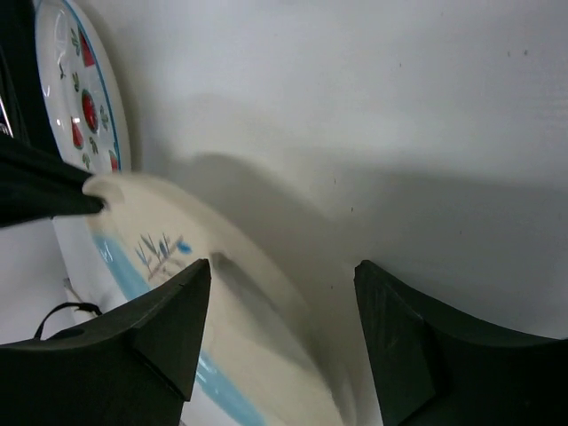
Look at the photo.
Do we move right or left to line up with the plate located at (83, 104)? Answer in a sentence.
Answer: I'm going with left.
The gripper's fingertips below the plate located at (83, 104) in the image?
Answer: Yes.
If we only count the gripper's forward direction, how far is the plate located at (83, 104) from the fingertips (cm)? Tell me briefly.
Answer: About 21.4 centimeters.
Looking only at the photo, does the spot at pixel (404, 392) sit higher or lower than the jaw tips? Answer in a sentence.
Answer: In the photo, the spot at pixel (404, 392) appears lower than the jaw tips.
